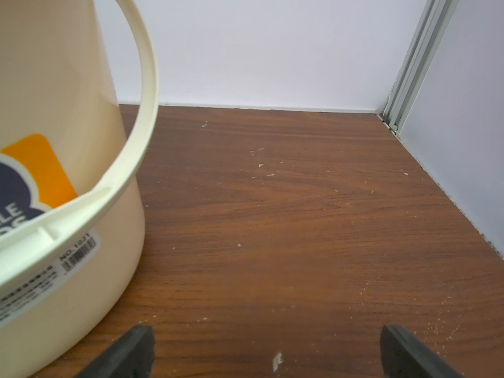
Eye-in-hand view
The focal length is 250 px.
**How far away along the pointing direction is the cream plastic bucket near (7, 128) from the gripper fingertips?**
2.4 centimetres

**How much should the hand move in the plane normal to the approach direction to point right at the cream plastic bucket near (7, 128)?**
Left by 8.8 centimetres, up by 7.0 centimetres

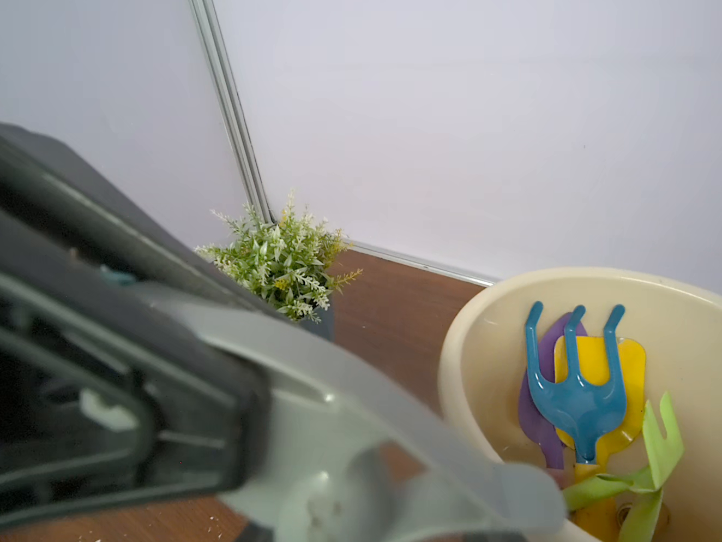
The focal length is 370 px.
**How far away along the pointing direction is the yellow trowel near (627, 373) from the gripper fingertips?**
17.0 centimetres

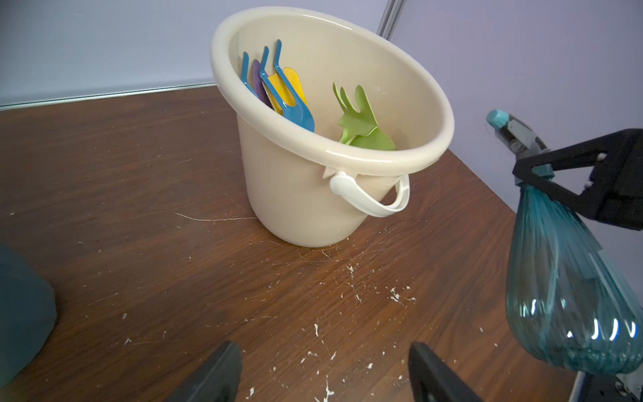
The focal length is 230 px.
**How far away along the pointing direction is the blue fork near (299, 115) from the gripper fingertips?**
21.8 centimetres

